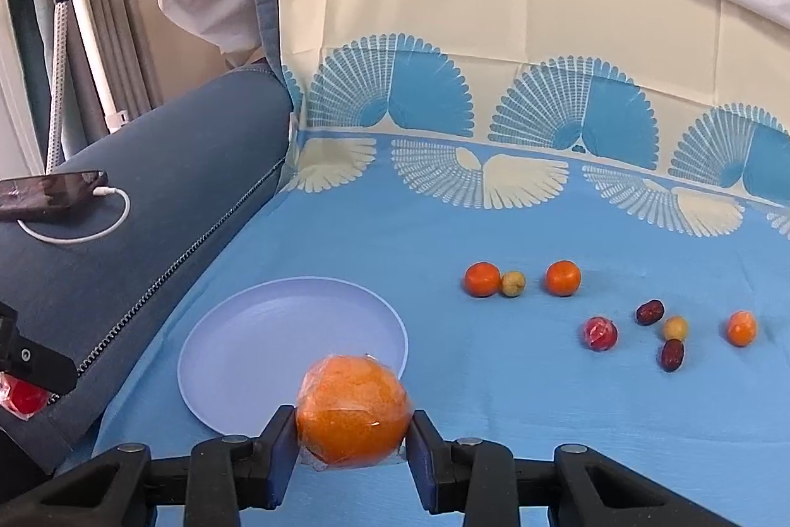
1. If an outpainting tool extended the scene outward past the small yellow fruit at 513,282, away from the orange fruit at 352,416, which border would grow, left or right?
Right.
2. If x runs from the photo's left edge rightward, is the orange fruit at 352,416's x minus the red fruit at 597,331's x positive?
No.
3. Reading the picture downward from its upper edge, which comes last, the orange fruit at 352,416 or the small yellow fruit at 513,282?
The orange fruit.
